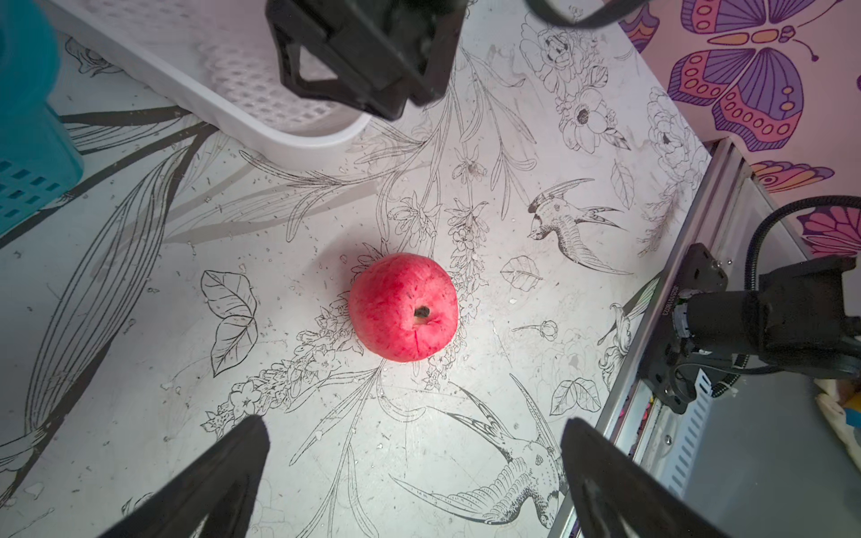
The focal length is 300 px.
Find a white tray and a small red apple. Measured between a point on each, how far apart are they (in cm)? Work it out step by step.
White tray: pixel (166, 66), depth ≈ 15.8 cm
Small red apple: pixel (402, 305), depth ≈ 17.7 cm
Gap across the image ≈ 17.2 cm
Depth gap = 17.7 - 15.8 = 1.9 cm
Distance = √(gap across the image² + depth gap²) = √(17.2² + 1.9²) = 17.3 cm
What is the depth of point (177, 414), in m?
0.19
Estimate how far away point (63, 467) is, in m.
0.17
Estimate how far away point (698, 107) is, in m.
0.47
